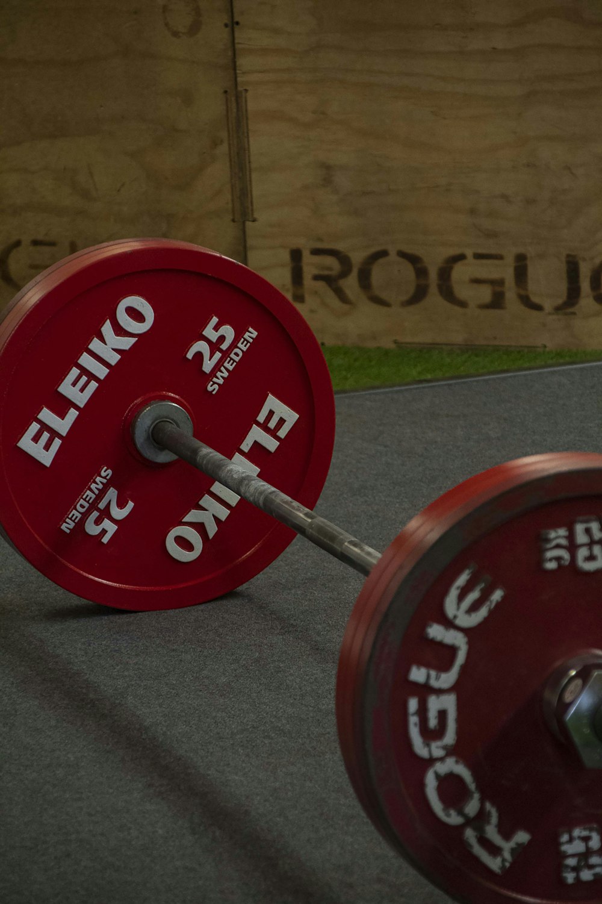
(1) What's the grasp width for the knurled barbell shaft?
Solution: 0.03 m.
